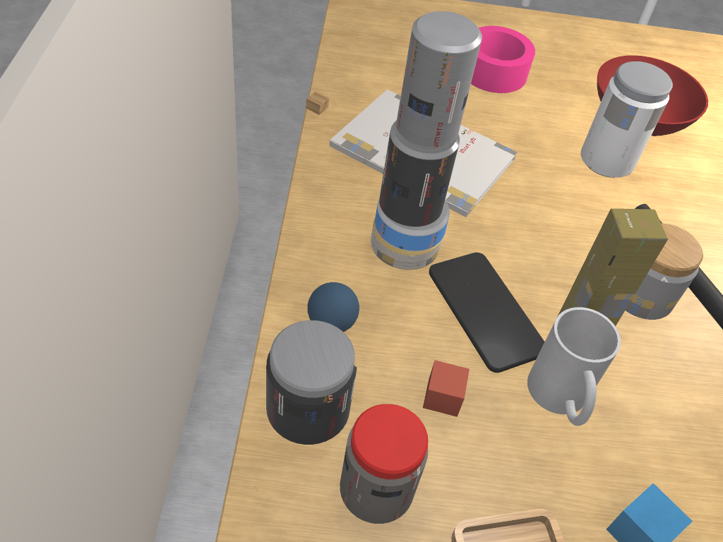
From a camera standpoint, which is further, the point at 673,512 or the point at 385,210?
the point at 385,210

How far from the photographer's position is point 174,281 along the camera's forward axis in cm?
119.5

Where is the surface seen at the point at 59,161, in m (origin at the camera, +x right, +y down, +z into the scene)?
(-0.270, -0.098, 0.679)

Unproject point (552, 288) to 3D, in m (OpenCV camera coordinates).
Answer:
(0.230, 0.022, 0.914)

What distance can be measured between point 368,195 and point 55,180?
0.421m

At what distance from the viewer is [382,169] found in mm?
1010

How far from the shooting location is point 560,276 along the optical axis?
927 millimetres

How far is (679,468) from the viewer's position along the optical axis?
775 mm

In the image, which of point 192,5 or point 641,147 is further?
point 192,5

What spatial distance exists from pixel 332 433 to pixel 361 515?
3.39 inches

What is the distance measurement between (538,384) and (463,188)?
12.13 inches

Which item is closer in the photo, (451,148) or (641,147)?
(451,148)

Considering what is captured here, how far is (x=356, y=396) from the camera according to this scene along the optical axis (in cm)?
79.2

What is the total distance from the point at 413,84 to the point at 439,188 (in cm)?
13.0

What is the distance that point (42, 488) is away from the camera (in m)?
0.738

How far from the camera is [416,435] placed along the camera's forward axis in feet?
2.129

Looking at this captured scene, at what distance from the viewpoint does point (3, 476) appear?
64.3 centimetres
